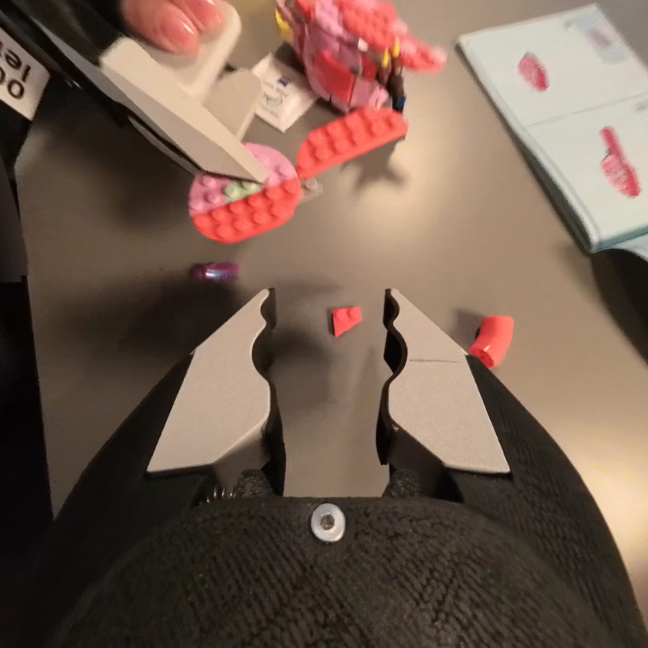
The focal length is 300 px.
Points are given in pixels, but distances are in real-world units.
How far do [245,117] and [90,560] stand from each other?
172mm

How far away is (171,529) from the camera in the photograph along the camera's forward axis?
0.05 m

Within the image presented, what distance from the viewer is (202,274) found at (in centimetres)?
17.7

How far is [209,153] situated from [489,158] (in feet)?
0.62

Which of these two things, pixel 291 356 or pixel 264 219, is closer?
pixel 264 219

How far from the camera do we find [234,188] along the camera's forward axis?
0.398 ft

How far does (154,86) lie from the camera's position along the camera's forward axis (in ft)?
0.35

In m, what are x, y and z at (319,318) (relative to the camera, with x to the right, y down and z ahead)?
(-0.002, -0.004, 0.175)

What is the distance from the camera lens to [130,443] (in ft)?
0.23

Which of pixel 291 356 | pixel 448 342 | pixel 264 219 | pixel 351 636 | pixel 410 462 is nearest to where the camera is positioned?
pixel 351 636

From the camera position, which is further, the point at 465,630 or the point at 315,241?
the point at 315,241

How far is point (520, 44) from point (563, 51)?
34mm

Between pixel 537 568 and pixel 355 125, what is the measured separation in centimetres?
14.0

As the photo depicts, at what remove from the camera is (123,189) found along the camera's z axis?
0.20m

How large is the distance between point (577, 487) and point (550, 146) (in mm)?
232

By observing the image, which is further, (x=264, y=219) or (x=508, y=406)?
(x=264, y=219)

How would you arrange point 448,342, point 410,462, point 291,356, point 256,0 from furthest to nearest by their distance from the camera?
point 256,0, point 291,356, point 448,342, point 410,462

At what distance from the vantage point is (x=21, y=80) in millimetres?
157

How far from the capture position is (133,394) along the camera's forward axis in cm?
16.6

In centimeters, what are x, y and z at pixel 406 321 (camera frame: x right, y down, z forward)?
(3.0, -0.1, 10.7)

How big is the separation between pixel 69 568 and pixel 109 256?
185 mm

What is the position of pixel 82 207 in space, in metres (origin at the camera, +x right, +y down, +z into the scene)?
(-0.159, -0.078, 0.197)

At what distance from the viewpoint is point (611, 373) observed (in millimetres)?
163
